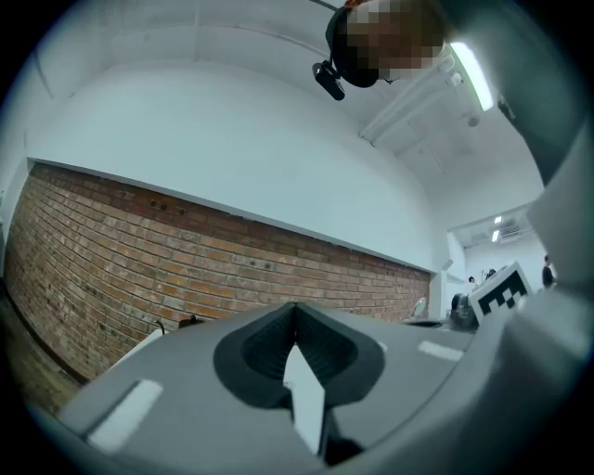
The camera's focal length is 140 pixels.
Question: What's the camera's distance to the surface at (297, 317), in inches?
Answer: Looks like 3.9 in.

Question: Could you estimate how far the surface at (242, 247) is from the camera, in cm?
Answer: It's roughly 71.2 cm from the lens.

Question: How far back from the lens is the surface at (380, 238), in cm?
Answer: It's about 97.9 cm away.

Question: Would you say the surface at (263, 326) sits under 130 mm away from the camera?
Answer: Yes

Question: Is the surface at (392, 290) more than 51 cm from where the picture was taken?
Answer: Yes

